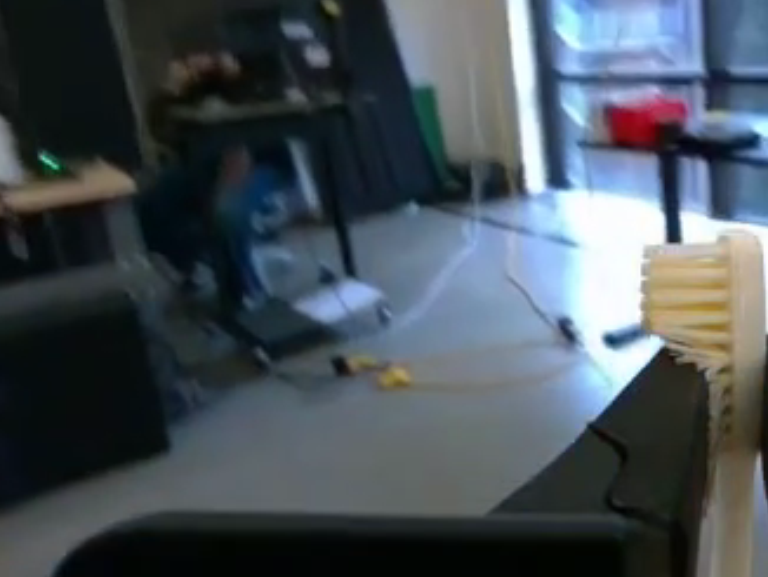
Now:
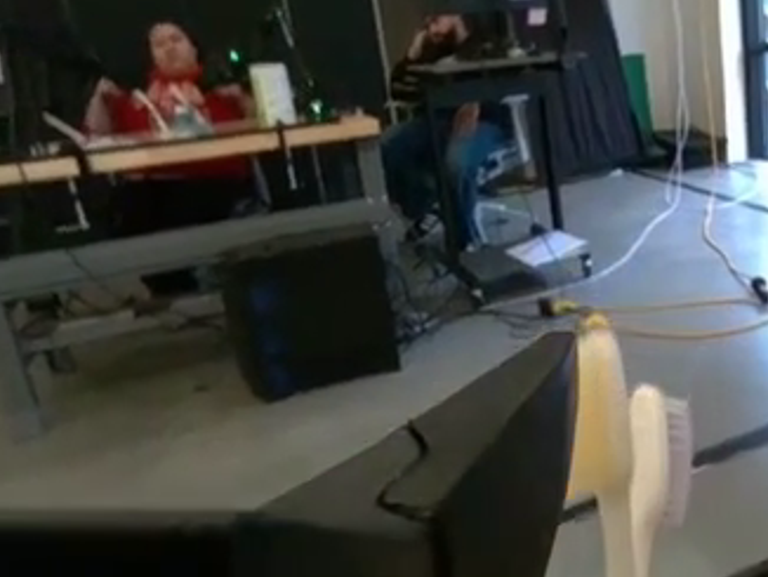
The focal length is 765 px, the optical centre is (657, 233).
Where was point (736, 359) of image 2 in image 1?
[546, 406]
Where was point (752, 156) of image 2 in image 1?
[551, 185]
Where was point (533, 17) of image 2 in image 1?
[312, 56]
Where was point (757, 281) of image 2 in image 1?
[563, 320]
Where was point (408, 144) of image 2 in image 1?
[170, 192]
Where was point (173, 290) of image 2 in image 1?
out of view
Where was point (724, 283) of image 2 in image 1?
[530, 325]
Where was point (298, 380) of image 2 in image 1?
[36, 481]
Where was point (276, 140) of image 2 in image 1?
out of view
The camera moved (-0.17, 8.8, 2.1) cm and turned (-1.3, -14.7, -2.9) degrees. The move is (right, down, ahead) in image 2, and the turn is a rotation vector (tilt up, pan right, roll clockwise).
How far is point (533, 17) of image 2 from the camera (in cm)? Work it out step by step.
Same point in image 1: (312, 56)
Lens distortion: small
Corrected for the turn = (312, 56) rotated by (1.3, 14.7, 2.9) degrees = (536, 40)
Shift in y = 40 - 17 = 23 px
Pixels from centre = 40 - 233 = -193 px
Depth = (focal length · move down - pixels from centre · move ahead) / shift = (765 · 8.8 - (-193) · 2.1) / 23 = (6732 - (-405.3)) / 23 = 7137.3 / 23 = 310.3 cm
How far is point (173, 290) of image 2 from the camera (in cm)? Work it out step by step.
Same point in image 1: out of view, so can't triangulate
Depth ≈ 275.5 cm
